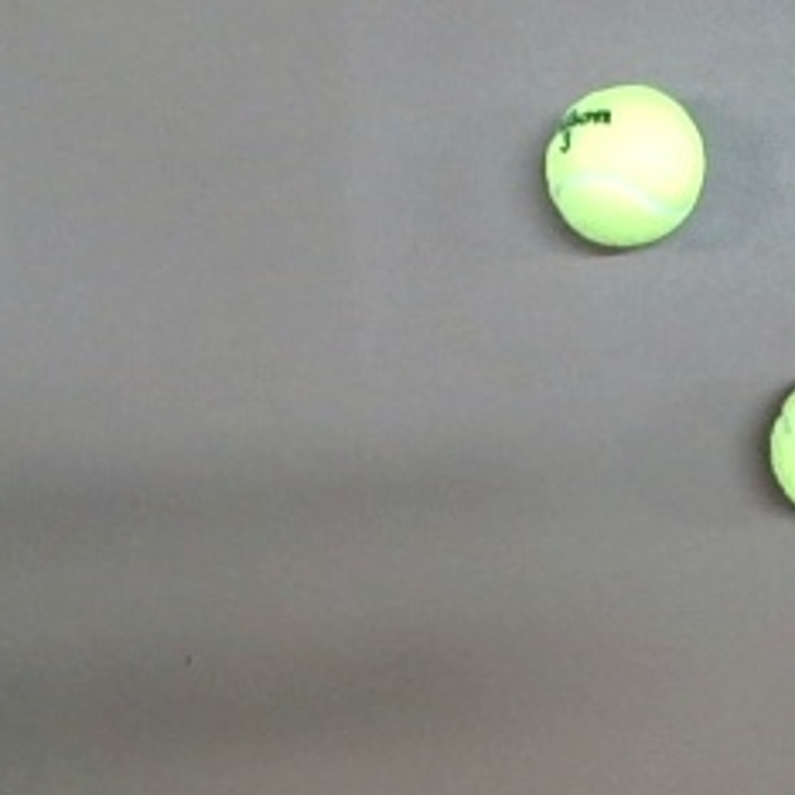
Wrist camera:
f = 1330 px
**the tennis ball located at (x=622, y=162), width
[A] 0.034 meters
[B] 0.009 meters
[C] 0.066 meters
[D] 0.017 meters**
C

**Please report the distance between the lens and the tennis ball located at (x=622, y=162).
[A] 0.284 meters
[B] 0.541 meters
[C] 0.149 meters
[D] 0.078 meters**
B

